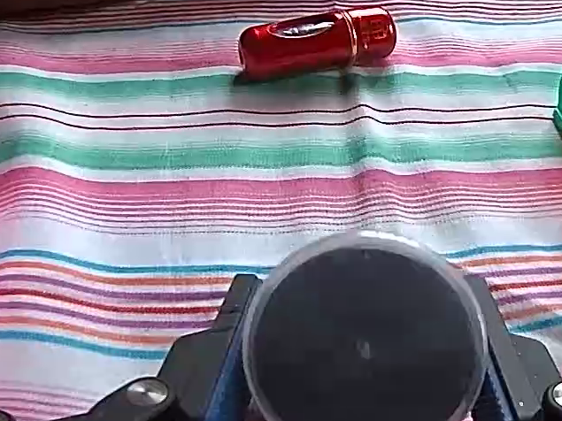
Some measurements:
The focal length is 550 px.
(1) Pulling the black lid to centre it in the picture: is the trailing edge its right or left side?
[A] left [B] right
Solution: [B] right
(2) Would tapping the black lid from the right move it closer to the middle of the image?
[A] no [B] yes
Solution: [B] yes
(3) Suppose a person claims the red metallic cylinder at pixel [318, 41] is closer to the lens than the black lid. Is that person wrong or right?
[A] right [B] wrong
Solution: [B] wrong
